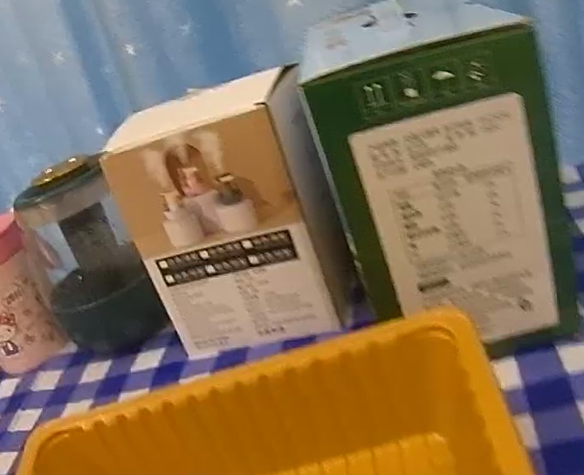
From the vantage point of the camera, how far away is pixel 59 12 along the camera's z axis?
2.464 feet

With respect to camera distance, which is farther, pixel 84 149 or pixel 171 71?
pixel 84 149

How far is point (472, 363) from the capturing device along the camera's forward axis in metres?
0.30

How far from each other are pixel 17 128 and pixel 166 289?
0.53 m

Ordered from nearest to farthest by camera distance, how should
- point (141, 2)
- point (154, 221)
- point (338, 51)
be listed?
point (338, 51)
point (154, 221)
point (141, 2)

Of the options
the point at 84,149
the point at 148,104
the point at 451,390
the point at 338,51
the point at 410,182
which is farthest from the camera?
the point at 84,149

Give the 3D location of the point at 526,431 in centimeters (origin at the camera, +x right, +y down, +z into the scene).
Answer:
(13.0, 10.6, 33.4)

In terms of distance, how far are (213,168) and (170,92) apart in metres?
0.37

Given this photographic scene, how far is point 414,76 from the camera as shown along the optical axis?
32.6 cm

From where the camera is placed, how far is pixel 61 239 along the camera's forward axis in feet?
1.82

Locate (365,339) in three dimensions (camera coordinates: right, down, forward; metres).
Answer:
(0.039, 0.054, 0.341)

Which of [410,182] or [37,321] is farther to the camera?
[37,321]

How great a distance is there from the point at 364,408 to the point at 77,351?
14.04 inches

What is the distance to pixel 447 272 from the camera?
372 millimetres

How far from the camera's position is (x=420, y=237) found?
0.36 meters

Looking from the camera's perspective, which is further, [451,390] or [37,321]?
[37,321]

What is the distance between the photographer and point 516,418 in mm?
345

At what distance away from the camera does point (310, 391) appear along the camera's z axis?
1.136ft

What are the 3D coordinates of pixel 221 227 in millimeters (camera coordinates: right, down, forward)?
(-51, -8, 467)

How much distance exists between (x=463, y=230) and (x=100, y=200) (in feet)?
1.04

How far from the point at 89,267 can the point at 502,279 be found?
35.5cm

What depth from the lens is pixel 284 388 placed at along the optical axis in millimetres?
347

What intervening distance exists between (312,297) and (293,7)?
27.5cm
